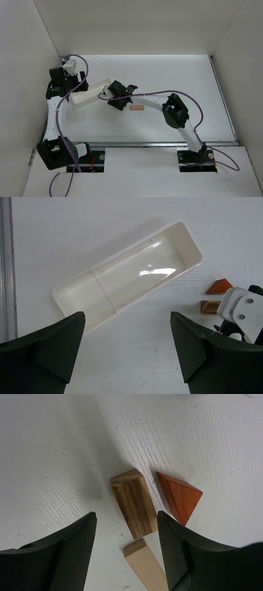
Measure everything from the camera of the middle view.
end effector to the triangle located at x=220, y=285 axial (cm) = 15.5
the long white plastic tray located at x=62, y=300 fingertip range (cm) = 18.8
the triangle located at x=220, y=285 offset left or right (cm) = 19.5 to the right
